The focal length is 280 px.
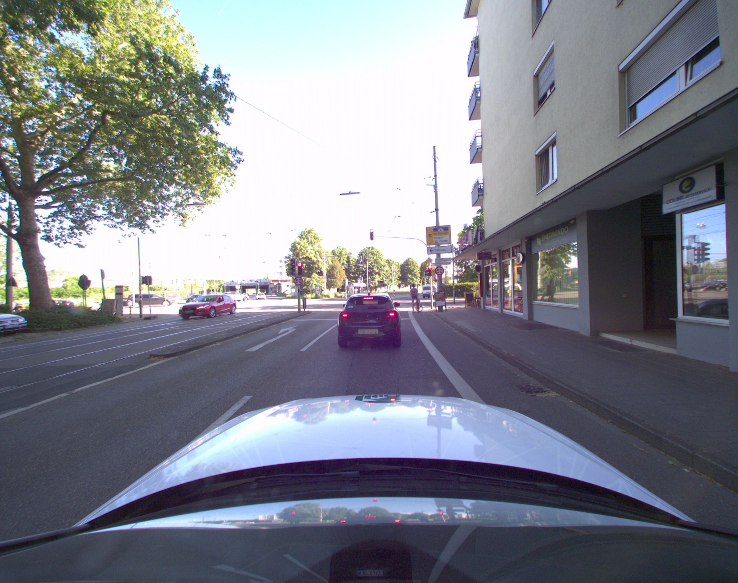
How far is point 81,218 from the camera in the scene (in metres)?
18.2

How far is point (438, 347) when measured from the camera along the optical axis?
7.14 m

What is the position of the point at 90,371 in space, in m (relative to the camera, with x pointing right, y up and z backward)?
(-5.50, -1.56, -5.36)

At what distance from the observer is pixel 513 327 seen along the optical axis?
8922mm

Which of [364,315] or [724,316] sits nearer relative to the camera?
[724,316]

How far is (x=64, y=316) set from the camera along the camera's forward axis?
542 inches

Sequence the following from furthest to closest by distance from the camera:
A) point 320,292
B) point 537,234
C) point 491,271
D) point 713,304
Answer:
1. point 320,292
2. point 491,271
3. point 537,234
4. point 713,304

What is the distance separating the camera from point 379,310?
711cm

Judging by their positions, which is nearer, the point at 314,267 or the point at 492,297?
the point at 492,297

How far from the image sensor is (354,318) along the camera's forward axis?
23.6ft

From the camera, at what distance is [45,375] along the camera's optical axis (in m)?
5.14

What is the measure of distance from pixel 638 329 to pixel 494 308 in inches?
313

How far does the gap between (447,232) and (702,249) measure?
13.2 meters

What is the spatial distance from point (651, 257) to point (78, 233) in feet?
97.1

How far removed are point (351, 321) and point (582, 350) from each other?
5.12 m

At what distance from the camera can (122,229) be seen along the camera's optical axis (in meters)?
20.1

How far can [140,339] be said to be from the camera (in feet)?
30.9

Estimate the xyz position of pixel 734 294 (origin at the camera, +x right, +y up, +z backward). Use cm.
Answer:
(514, -7, -394)

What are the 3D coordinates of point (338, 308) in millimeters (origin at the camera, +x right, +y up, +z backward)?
(-2937, -1519, -22518)

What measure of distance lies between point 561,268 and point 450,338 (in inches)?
189

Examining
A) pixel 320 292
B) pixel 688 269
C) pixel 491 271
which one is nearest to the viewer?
pixel 688 269

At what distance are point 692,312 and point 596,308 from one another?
226 centimetres

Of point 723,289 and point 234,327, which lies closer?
point 723,289
